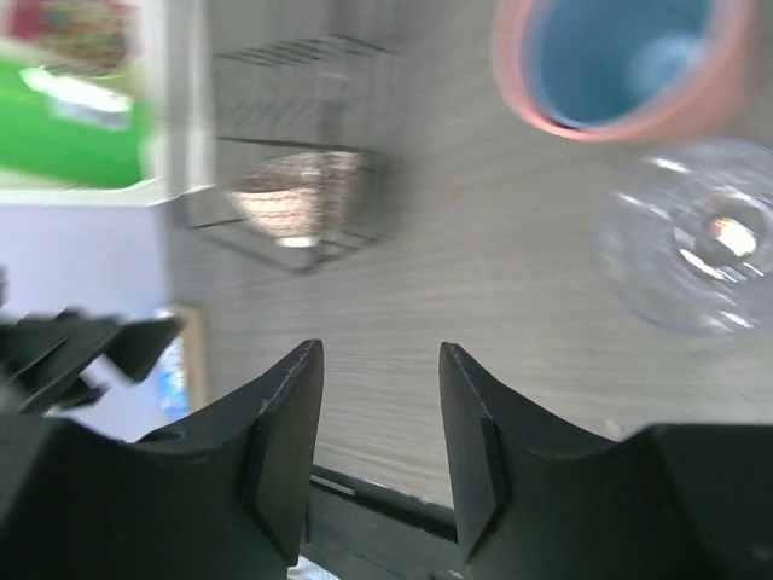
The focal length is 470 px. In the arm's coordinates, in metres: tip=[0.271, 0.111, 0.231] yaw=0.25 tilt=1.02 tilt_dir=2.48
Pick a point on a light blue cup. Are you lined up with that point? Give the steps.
Light blue cup: pixel (602, 57)
Spot straight below the gripper: (625, 286)
Error right in the image ≈ -0.001 m
Error up in the image ≈ 0.127 m
Image right, in the arm's axes = (cos(yaw), sin(yaw)) = (cos(0.25), sin(0.25)) = (0.969, 0.247)
Image up, in the arm's axes = (-sin(yaw), cos(yaw)) = (-0.247, 0.969)
Move = error right × image right + error up × image up = -0.001 × (0.969, 0.247) + 0.127 × (-0.247, 0.969) = (-0.032, 0.123) m
New position = tip + move = (0.271, 0.111) + (-0.032, 0.123) = (0.239, 0.234) m
Distance to move = √((-0.032)² + 0.123²) = 0.127 m
Lined up (within 0.02 m)? 0.127 ≥ 0.02, so no
